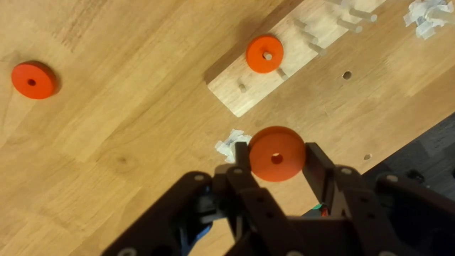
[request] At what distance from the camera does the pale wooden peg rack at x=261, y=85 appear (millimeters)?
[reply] About 280 mm from the camera.
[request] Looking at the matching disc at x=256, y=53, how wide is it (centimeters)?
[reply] About 3.7 cm, judging by the image.
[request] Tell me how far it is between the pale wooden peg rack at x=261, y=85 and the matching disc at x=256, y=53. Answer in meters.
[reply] I'd say 0.040 m.
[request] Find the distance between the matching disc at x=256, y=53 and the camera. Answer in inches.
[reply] Somewhere near 9.9 in.
